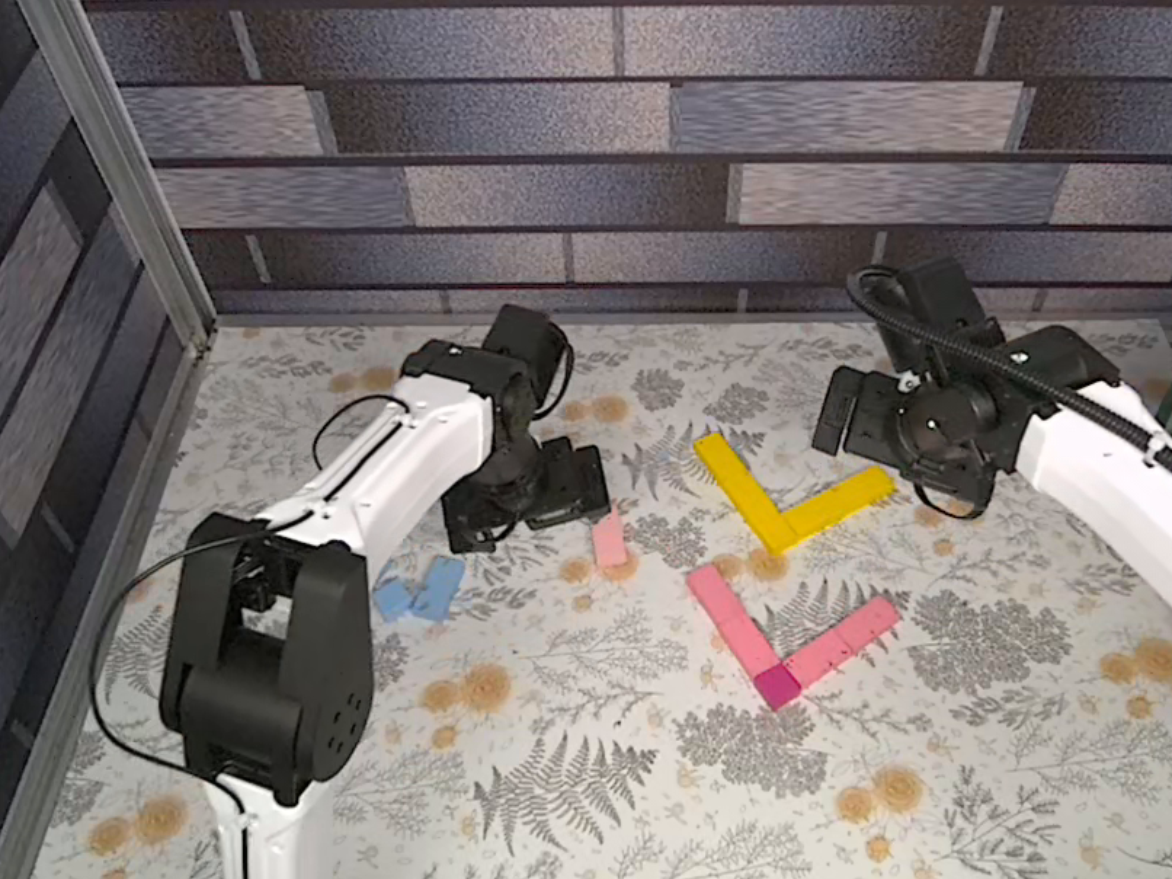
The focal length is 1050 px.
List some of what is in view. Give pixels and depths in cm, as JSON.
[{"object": "pink block five", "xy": [707, 584], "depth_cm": 101.5}, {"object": "pink block two", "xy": [810, 661], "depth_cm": 95.2}, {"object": "pink block three", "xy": [752, 645], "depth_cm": 96.8}, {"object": "magenta small cube", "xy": [778, 684], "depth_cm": 94.3}, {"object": "yellow block upright", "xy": [772, 527], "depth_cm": 105.3}, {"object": "pink block one", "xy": [881, 611], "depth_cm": 98.8}]
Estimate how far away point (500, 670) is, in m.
0.96
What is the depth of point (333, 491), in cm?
58.0
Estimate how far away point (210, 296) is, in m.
1.25
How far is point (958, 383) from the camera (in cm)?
61.4
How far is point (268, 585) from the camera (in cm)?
56.8
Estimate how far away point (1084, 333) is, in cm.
122.9
